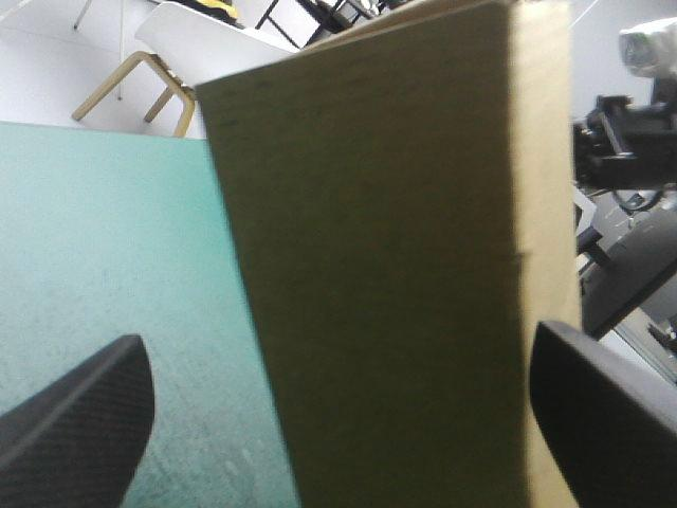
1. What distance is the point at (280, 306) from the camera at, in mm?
132 mm
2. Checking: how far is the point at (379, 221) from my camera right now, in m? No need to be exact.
0.12 m
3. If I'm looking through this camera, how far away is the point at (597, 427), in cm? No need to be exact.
9 cm
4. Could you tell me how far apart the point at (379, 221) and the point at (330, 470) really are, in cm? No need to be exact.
7 cm
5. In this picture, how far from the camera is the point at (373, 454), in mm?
138 mm
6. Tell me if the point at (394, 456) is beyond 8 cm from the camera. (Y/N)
Y
